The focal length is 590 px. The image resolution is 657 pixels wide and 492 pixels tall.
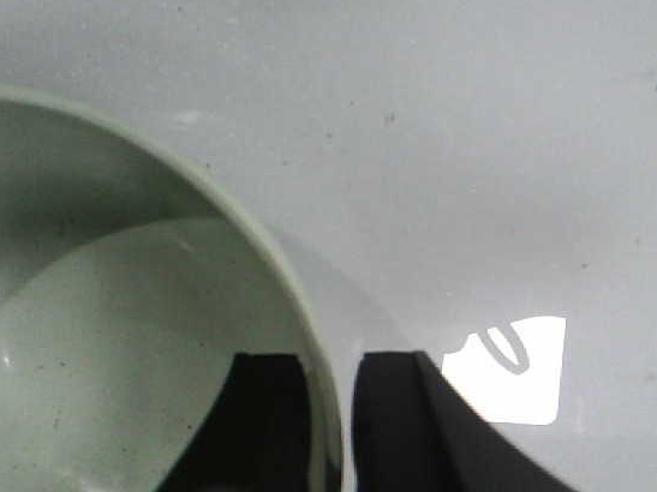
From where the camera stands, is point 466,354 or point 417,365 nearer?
point 417,365

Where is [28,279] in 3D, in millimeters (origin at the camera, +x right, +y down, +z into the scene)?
(-83, 9, 164)

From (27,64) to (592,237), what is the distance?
15.8cm

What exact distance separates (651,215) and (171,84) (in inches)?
5.09

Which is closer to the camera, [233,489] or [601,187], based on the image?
[233,489]

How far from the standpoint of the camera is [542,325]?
16.0 cm

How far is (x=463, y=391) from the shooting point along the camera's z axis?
0.541 feet

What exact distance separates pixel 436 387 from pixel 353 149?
0.251ft

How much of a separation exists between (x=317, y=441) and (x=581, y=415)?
0.282ft

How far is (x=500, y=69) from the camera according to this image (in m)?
0.150

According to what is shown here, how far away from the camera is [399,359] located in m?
0.110

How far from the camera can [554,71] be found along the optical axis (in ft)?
0.490

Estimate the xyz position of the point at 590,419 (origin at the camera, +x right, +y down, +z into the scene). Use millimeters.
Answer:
(71, 47, 163)

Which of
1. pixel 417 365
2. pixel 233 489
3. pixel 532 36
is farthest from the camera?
pixel 532 36

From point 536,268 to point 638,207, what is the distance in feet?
0.095

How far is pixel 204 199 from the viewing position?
0.155 metres

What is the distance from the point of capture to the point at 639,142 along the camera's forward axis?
0.493 feet

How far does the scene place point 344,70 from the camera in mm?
153

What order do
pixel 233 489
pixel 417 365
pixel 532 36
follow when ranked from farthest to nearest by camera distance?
pixel 532 36 → pixel 417 365 → pixel 233 489

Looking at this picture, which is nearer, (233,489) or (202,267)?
(233,489)

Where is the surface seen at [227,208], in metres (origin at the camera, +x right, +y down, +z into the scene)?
(-0.027, -0.010, 0.157)

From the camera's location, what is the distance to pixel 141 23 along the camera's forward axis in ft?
0.511

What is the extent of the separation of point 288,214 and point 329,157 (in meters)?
0.019
